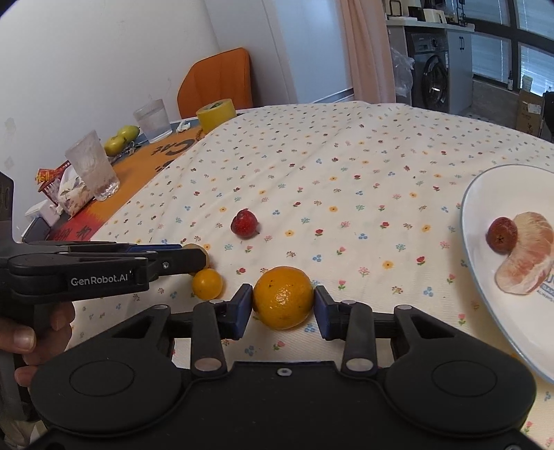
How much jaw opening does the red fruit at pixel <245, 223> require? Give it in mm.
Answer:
I'd estimate 25 millimetres.
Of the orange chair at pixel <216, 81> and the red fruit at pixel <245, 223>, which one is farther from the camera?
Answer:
The orange chair sits farther back.
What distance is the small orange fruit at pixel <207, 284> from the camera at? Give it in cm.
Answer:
I'd say 18.7 centimetres.
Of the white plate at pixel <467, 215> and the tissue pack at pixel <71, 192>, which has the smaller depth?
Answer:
The white plate is the nearer one.
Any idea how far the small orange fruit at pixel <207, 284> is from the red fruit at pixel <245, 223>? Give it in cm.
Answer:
It comes to 6.5 centimetres.
